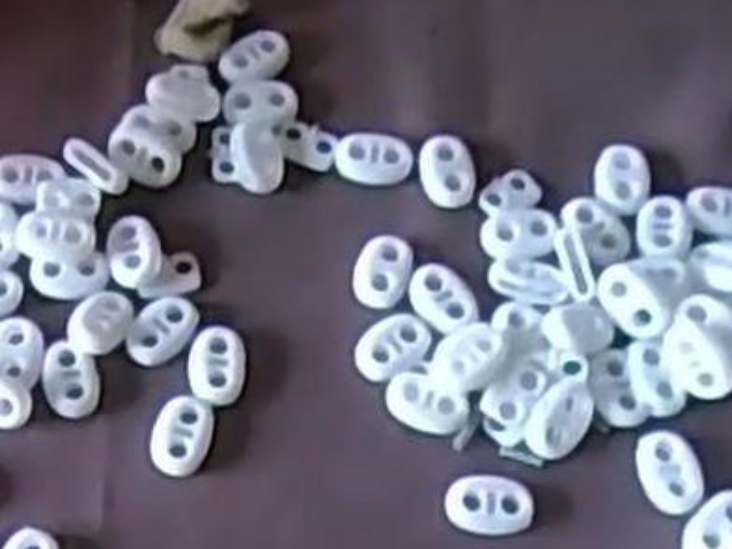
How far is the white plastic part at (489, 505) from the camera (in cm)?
38.6
